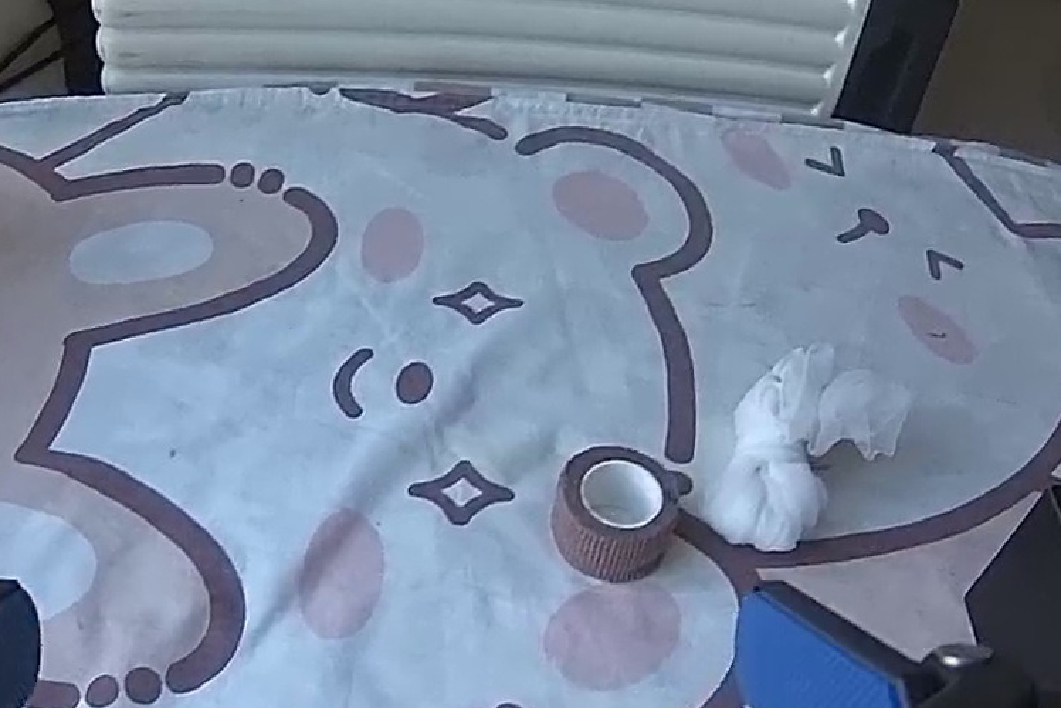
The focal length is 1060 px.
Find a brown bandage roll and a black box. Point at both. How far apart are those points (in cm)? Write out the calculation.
Brown bandage roll: at (614, 497), depth ≈ 37.7 cm
Black box: at (1031, 606), depth ≈ 31.2 cm
Difference across the image ≈ 14.5 cm
Depth difference = 37.7 - 31.2 = 6.5 cm
Distance = sqrt(difference across the image^2 + depth difference^2) = sqrt(14.5^2 + 6.5^2) = 15.9 cm
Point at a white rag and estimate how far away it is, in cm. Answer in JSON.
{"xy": [772, 497], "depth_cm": 36.1}
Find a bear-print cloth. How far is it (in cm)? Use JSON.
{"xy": [251, 375], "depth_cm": 42.9}
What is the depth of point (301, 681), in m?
0.336
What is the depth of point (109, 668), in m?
0.335
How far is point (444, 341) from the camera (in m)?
0.443
